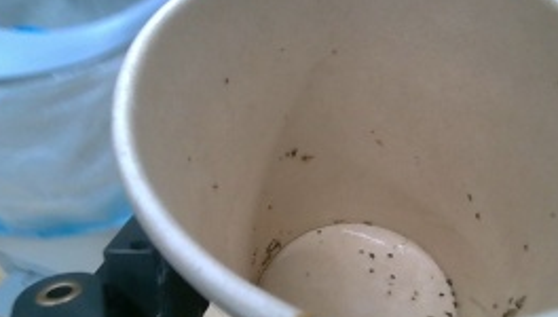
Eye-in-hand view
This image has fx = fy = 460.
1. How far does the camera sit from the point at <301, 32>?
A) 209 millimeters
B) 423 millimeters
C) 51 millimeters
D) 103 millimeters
D
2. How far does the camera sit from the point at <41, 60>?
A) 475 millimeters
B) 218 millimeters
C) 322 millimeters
B
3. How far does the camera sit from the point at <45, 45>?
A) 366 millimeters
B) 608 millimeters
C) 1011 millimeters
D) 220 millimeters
D
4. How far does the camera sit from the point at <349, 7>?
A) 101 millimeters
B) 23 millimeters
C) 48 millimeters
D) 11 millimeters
A
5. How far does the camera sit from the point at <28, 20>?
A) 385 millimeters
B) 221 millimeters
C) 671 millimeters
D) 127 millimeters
A
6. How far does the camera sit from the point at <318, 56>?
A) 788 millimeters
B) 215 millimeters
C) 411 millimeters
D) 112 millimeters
D
